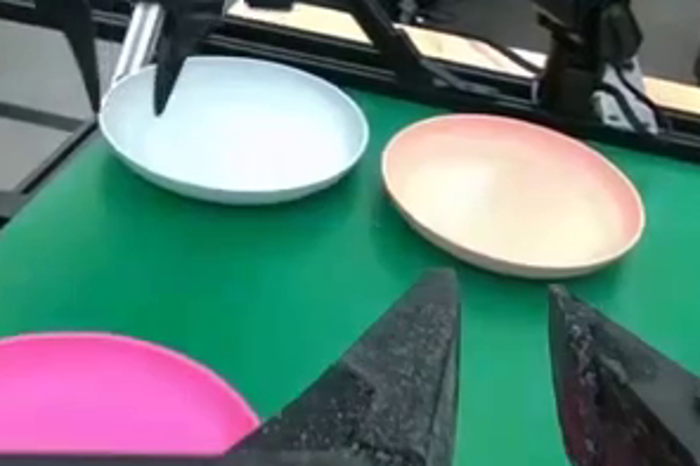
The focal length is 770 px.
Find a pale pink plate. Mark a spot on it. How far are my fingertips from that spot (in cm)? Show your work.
Where the fingertips would meet: pixel (492, 294), depth ~ 10.9 cm
Pale pink plate: pixel (504, 192), depth ~ 56.9 cm
Ahead = object depth - fingertip depth = 56.9 - 10.9 = 46.0 cm
Right of the fingertips ~ 5.4 cm
Down from the fingertips ~ 0.3 cm
Distance = sqrt(ahead**2 + right**2 + down**2) = sqrt(46.0**2 + 5.4**2 + 0.3**2) = 46.3 cm
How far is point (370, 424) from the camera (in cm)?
6.3
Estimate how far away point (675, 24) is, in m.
3.421
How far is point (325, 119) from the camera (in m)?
0.600
